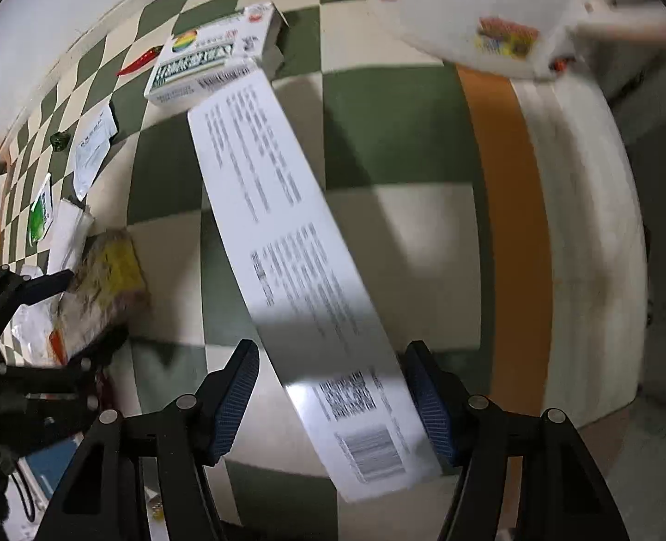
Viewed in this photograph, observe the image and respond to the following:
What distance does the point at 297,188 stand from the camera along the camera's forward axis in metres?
0.12

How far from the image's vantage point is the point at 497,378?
0.438ft

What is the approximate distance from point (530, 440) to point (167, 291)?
21.3 cm

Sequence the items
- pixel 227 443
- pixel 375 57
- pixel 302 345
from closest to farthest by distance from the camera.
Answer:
pixel 227 443
pixel 302 345
pixel 375 57

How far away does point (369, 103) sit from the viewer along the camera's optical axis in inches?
6.04

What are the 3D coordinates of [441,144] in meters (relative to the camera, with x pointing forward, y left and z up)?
(0.145, -0.063, 0.073)

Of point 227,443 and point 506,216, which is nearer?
point 227,443

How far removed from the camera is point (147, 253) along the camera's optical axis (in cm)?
18.1

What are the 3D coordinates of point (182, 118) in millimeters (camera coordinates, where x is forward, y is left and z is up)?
(181, 121, 122)

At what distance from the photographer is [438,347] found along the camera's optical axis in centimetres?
14.1

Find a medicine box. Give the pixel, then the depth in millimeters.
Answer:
[214, 58], 152 millimeters

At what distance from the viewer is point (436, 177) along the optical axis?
145mm

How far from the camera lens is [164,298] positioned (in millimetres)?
177

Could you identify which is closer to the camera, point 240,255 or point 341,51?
point 240,255

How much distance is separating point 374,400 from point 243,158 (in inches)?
4.81

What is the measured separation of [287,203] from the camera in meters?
0.12

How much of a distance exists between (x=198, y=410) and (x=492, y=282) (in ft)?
0.48

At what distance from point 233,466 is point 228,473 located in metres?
0.01
